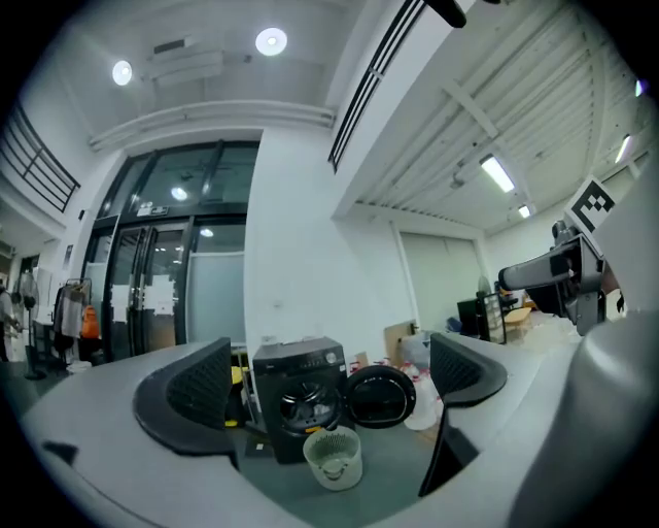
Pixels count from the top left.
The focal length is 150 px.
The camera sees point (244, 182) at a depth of 2.32 m.
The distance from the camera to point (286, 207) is 2.01 m.
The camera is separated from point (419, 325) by 2.12 m.
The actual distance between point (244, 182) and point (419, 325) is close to 3.72 m.
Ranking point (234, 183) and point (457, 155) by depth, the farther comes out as point (234, 183).
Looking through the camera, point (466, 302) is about 2.24 m away.
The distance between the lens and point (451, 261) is 3.16 m.
